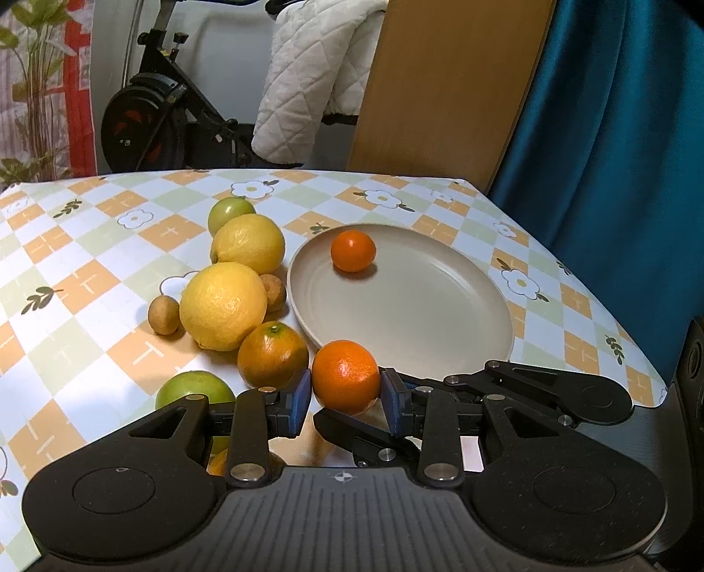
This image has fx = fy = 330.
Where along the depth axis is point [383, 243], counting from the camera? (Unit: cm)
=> 33.1 cm
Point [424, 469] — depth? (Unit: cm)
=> 6.1 cm
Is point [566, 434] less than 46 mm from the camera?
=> No
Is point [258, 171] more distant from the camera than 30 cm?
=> Yes
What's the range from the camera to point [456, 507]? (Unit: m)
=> 0.048 m
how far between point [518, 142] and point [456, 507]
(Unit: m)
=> 0.690 m
